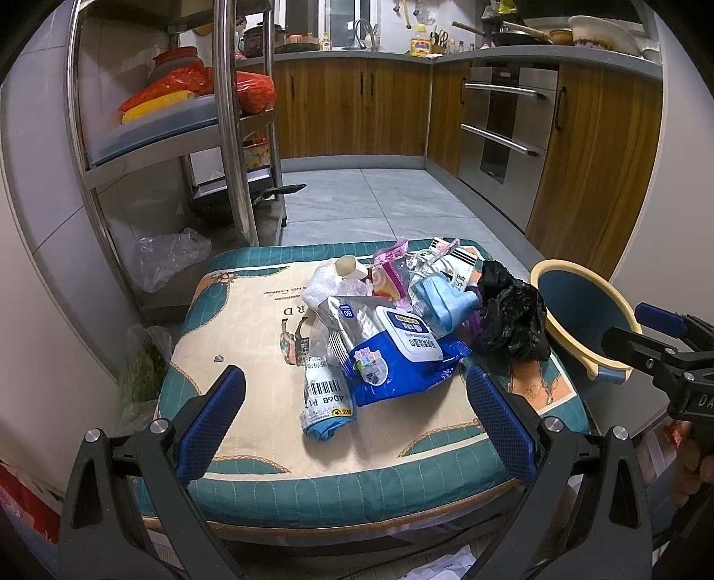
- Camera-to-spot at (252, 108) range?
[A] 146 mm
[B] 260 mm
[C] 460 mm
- C
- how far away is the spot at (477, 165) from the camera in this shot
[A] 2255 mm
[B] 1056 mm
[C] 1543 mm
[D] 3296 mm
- B
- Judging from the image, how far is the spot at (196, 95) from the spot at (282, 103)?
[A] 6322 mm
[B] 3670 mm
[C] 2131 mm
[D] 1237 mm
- D
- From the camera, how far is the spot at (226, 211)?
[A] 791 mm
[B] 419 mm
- A
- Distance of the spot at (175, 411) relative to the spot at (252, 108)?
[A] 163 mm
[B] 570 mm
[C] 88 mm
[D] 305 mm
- B
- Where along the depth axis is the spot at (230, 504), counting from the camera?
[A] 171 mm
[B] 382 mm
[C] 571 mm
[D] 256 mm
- A
